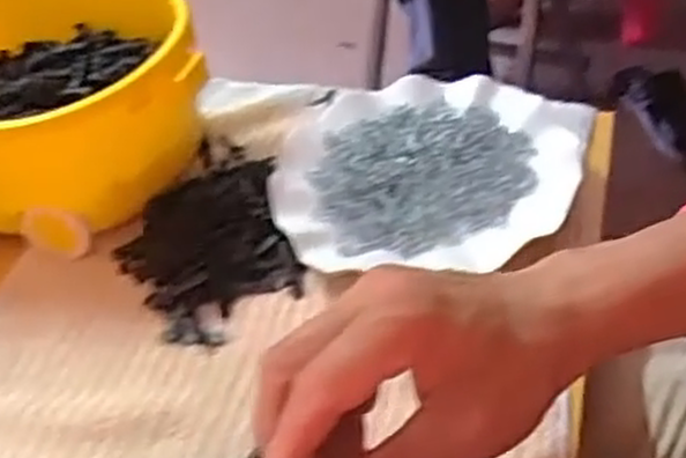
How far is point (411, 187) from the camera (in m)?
0.55
